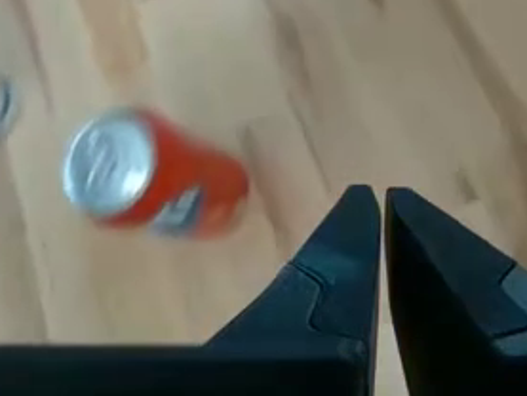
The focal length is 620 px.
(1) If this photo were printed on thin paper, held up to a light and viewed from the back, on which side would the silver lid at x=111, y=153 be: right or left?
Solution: Right.
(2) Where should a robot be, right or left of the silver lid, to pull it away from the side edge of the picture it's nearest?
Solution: Right.
